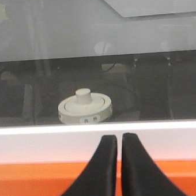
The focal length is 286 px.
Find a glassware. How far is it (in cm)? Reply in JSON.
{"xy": [84, 107], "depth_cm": 42.5}
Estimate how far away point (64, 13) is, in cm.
97.1
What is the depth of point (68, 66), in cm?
92.5
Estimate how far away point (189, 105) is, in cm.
58.4
